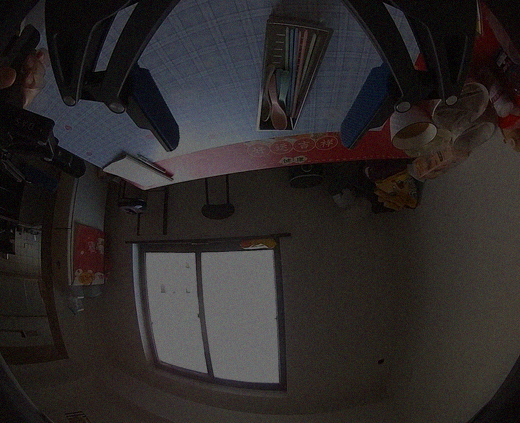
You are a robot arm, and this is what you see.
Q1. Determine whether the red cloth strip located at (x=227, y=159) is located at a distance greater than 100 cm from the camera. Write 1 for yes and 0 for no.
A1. 0

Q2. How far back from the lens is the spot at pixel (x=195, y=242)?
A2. 150.5 cm

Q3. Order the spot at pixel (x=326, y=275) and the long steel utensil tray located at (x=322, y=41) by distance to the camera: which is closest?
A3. The long steel utensil tray located at (x=322, y=41)

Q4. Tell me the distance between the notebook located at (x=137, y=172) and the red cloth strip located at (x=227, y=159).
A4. 35.7 cm

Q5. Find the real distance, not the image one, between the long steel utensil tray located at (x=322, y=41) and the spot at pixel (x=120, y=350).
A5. 276.8 cm

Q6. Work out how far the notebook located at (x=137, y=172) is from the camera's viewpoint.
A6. 65.2 cm

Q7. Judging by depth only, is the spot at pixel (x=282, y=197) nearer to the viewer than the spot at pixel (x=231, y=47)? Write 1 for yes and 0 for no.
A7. 0

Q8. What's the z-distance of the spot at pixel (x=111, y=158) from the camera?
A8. 53.4 cm

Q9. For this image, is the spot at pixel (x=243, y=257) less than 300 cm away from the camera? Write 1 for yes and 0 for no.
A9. 1

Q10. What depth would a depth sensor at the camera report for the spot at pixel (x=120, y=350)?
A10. 137.3 cm

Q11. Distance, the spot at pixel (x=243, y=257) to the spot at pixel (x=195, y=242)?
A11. 40.1 cm

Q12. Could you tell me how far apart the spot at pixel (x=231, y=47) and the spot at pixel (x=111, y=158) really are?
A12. 55.2 cm

